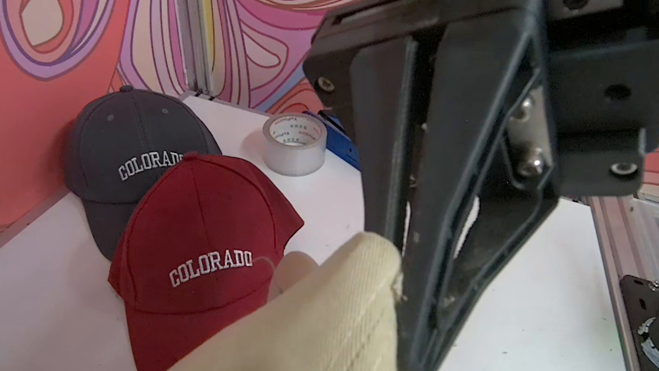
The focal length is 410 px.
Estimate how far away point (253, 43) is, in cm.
74.9
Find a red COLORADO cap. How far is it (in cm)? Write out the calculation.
Position in the image: (214, 224)
Edges: (124, 301), (278, 190)
Apparent span = √((278 − 124)² + (301 − 190)²) = 190 px
Actual span ≈ 19.1 cm
Distance from the camera = focal length × actual span ÷ apparent span = 410 × 19.1 ÷ 190 = 41.2 cm
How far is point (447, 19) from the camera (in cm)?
11.4
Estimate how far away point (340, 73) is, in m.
0.137
